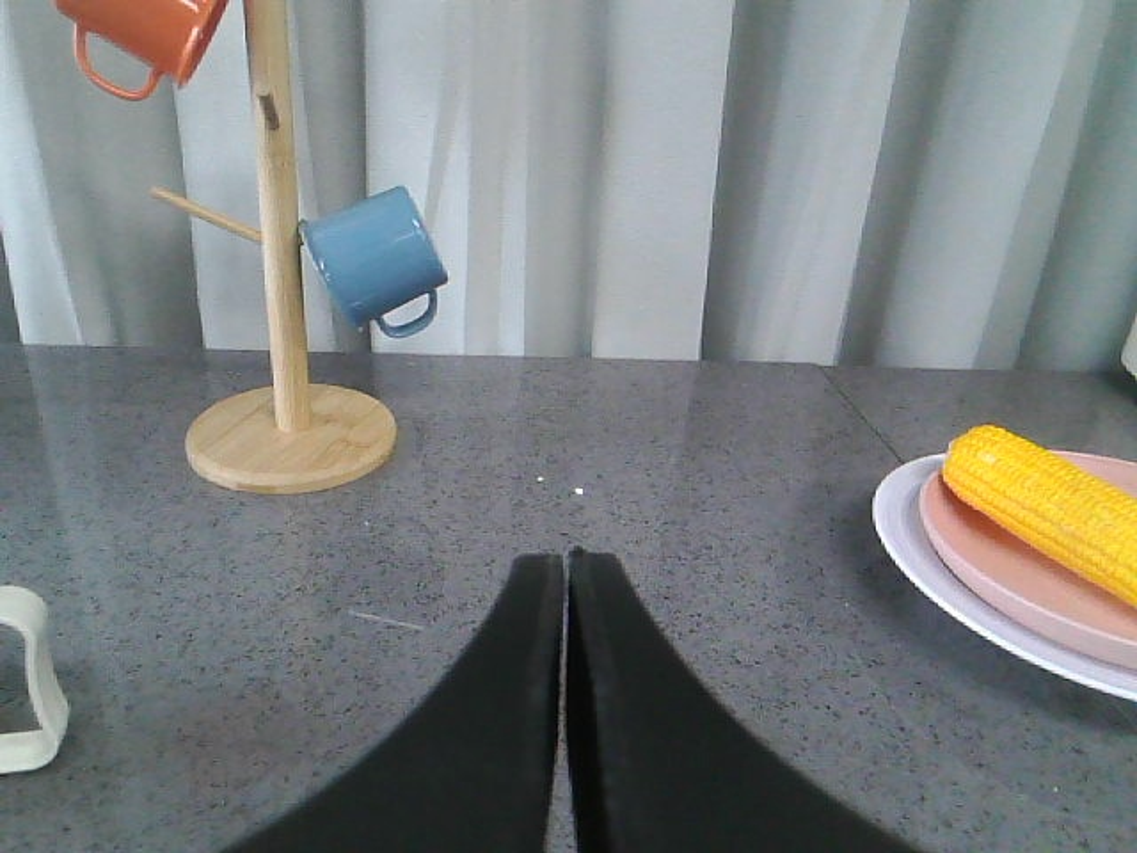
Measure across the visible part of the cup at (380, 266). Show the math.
Physical size: about 6.5 cm
Endpoints: (329, 290), (431, 244)
Size in the image = sqrt((431 - 329)^2 + (290 - 244)^2) = 112 px
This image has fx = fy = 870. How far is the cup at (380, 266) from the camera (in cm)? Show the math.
Distance = focal length * physical size / size in the image = 870 * 6.5 / 112 = 50.5 cm
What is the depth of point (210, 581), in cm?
45.2
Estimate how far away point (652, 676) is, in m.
0.083
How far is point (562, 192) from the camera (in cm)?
69.5
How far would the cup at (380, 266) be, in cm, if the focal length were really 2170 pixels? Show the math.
Distance = focal length * physical size / size in the image = 2170 * 6.5 / 112 = 125.9 cm
